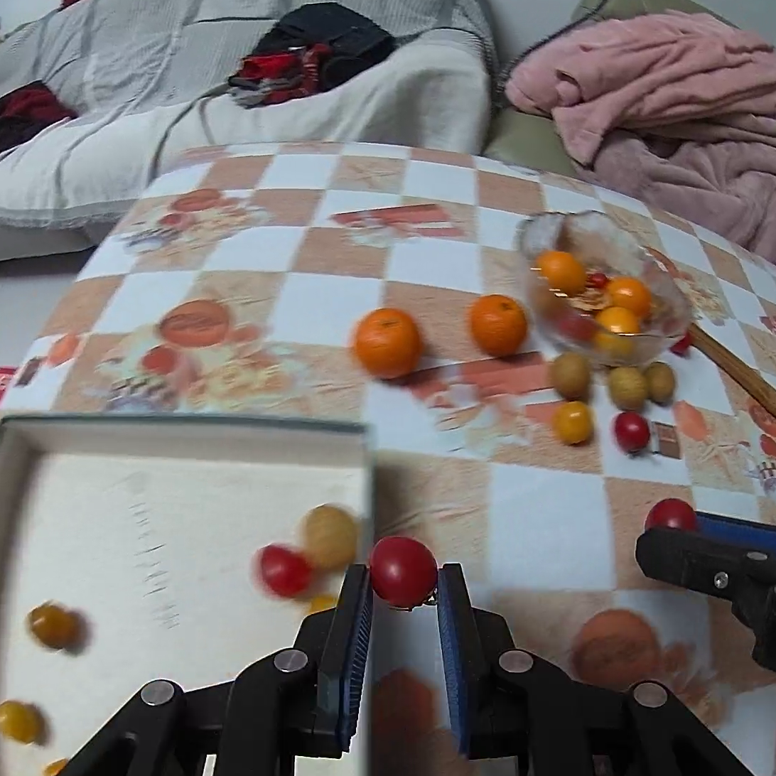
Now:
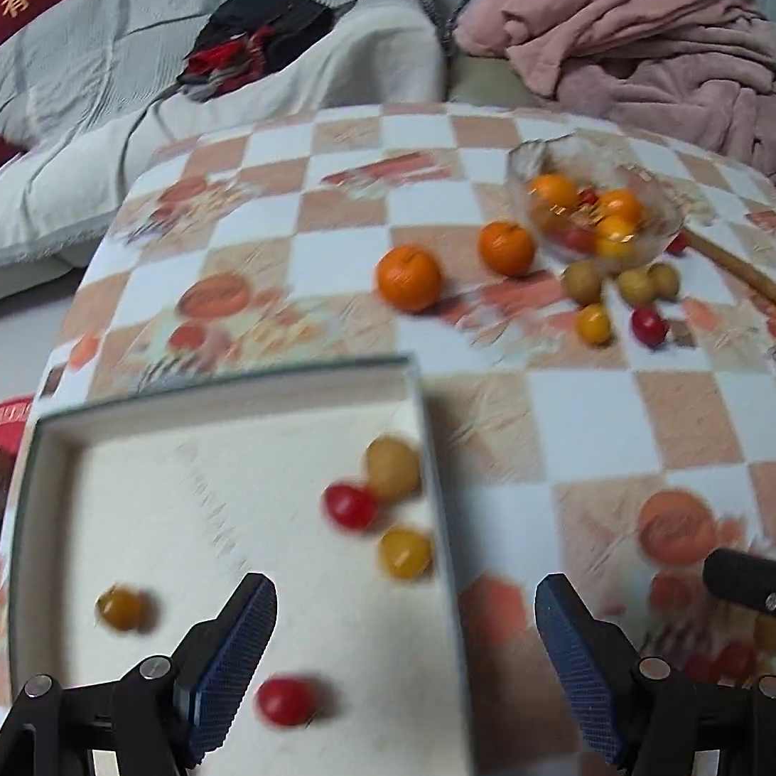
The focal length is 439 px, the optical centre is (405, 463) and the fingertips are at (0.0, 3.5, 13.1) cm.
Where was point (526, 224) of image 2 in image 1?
[524, 301]
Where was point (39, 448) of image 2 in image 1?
[1, 443]
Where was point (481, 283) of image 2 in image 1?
[464, 358]
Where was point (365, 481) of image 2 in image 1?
[302, 547]
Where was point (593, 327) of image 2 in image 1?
[571, 425]
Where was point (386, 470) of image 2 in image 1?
[324, 540]
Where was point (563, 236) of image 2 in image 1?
[561, 321]
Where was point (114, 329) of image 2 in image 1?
[95, 333]
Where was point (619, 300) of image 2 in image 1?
[607, 398]
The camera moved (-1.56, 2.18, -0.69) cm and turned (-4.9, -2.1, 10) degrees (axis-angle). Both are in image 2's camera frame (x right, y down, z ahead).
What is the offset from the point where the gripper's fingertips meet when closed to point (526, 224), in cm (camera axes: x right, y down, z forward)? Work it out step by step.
In image 1: (524, 301)
Lens distortion: too large to triangulate
Depth ~ 24.6 cm
Right of the camera ~ 7.8 cm
Down from the camera ~ -15.5 cm
Offset = (right, down, depth) - fingertips = (7.8, -15.5, 24.6) - (0.0, 3.5, 13.1) = (7.8, -19.0, 11.5) cm
If I closed now, would that point be between the fingertips? no
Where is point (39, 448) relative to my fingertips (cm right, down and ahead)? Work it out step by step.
In image 1: (1, 443)
Lens distortion: too large to triangulate
Depth ~ 17.7 cm
Right of the camera ~ -19.9 cm
Down from the camera ~ -0.9 cm
Offset = (right, down, depth) - fingertips = (-19.9, -0.9, 17.7) - (0.0, 3.5, 13.1) = (-19.9, -4.4, 4.6) cm
If I closed now, would that point be between the fingertips? no
